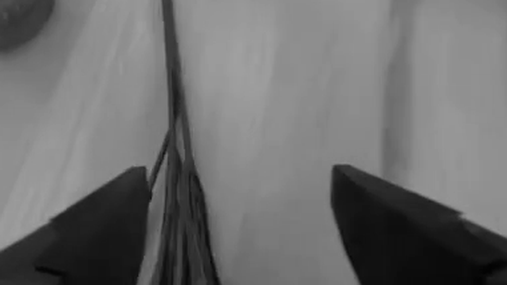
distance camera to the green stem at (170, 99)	0.192 m
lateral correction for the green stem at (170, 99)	Left by 0.022 m
